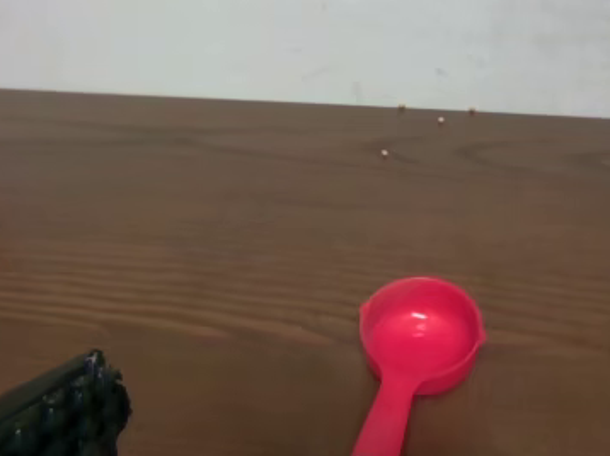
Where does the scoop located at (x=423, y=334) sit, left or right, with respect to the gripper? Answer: Right, judging by the image.
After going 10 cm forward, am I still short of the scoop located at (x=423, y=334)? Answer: Yes.
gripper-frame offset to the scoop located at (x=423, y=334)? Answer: Move the gripper 2.0 cm right, 13.6 cm down and 17.8 cm forward.
